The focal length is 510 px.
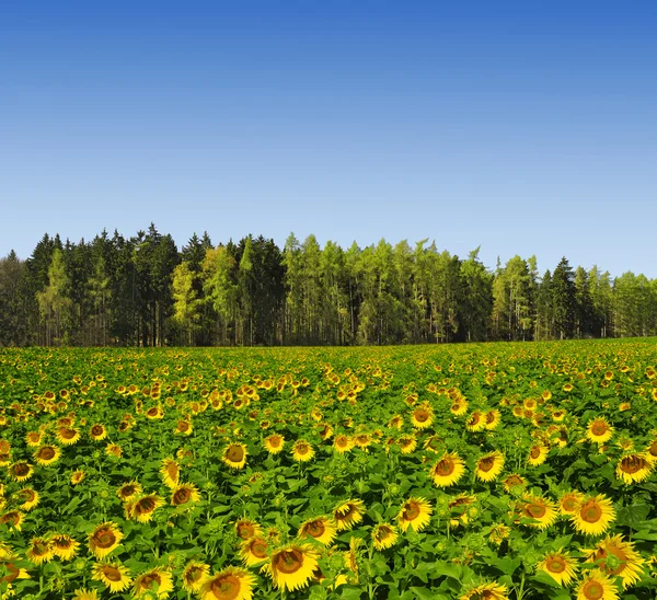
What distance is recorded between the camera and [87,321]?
70625 millimetres

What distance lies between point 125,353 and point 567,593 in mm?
27699

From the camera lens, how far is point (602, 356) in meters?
16.2

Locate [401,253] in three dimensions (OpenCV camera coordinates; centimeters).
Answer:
(1028, -657, 7188)

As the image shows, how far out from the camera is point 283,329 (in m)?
70.2

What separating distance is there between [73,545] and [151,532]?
18.9 inches

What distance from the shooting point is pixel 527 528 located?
326 cm

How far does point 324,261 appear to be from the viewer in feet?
224

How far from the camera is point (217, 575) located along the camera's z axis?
240cm

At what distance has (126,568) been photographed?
2.96 metres

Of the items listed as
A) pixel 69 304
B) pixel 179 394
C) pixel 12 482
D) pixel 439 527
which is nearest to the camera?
pixel 439 527

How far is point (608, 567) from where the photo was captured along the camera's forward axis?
250 centimetres

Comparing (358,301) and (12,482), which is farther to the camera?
(358,301)

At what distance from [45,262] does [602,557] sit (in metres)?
87.7

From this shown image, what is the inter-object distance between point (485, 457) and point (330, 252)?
214ft

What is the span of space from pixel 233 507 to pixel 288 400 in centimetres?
452

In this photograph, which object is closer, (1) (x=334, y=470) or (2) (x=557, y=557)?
(2) (x=557, y=557)

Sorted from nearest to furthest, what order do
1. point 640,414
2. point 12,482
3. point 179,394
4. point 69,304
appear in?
point 12,482, point 640,414, point 179,394, point 69,304

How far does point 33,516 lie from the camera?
4191mm

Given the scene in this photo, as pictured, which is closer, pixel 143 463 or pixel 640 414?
pixel 143 463

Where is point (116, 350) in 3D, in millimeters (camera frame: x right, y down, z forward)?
(-12888, 3097, 30953)

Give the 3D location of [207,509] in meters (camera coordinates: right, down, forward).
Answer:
(-0.95, 1.65, 4.01)

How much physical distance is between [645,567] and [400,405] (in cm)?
465
